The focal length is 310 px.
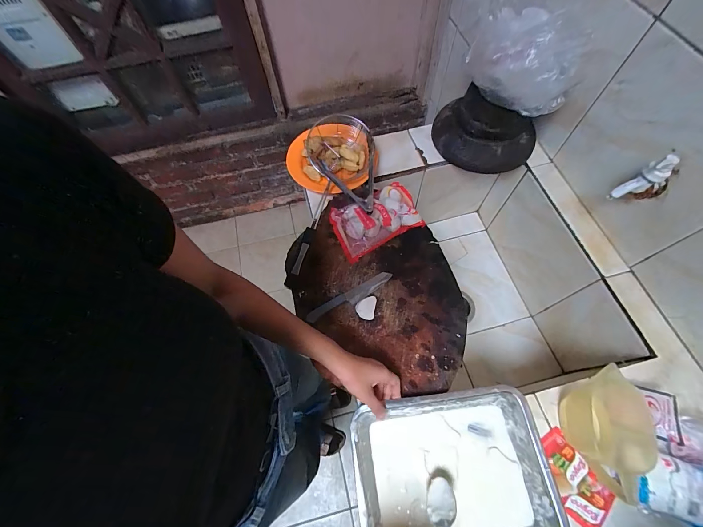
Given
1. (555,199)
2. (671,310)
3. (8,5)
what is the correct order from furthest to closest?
(8,5), (555,199), (671,310)

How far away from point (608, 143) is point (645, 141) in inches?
2.69

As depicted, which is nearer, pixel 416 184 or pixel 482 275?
pixel 416 184

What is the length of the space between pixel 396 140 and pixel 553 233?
0.431 m

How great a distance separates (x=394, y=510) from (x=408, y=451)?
80 millimetres

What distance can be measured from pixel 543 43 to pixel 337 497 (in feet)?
4.530

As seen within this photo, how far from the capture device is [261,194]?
58.63 inches

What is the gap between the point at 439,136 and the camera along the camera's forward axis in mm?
746

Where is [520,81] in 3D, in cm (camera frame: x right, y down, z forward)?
(29.9, -32.4, 54.3)

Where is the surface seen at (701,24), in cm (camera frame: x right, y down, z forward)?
(49.6, -33.9, 43.4)

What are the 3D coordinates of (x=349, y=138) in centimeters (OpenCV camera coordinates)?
(-0.5, -29.1, 71.1)

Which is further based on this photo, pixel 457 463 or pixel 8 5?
pixel 8 5

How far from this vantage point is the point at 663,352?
21.33 inches

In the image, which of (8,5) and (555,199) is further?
(8,5)

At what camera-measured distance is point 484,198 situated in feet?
3.137

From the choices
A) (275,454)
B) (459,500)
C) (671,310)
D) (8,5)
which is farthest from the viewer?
(8,5)

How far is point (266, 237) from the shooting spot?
152.1cm

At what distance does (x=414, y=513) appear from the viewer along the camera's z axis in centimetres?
45.6

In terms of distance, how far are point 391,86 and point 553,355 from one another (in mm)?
1095

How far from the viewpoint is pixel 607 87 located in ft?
1.906

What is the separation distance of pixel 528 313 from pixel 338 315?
61.0cm

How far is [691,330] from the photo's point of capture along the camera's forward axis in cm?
52.9

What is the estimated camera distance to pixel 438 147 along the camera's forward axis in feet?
2.462
